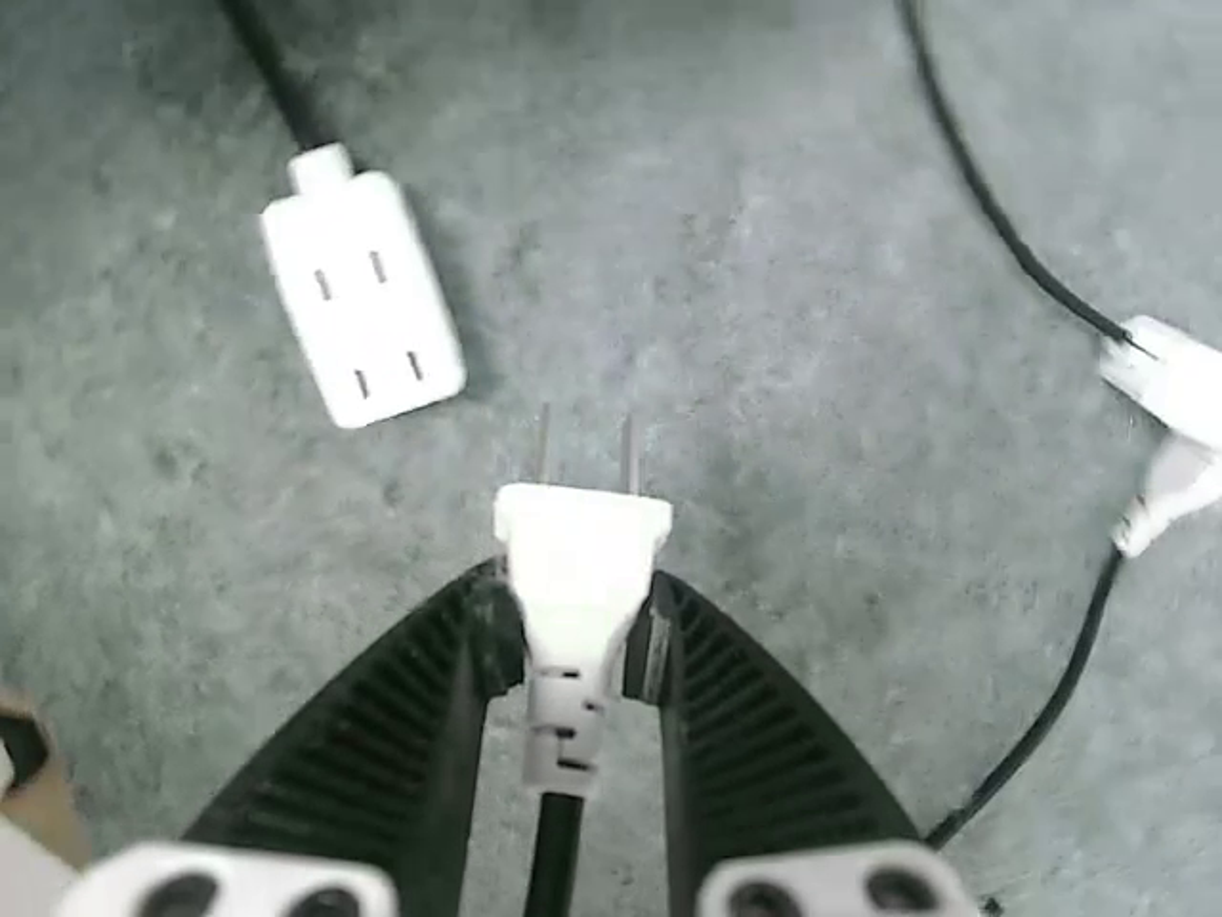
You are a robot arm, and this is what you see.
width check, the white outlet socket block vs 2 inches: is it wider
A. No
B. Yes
A

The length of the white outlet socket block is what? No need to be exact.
2 inches

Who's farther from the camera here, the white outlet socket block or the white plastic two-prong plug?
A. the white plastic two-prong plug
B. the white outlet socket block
B

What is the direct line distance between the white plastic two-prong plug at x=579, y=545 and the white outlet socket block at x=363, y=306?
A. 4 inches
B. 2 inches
A

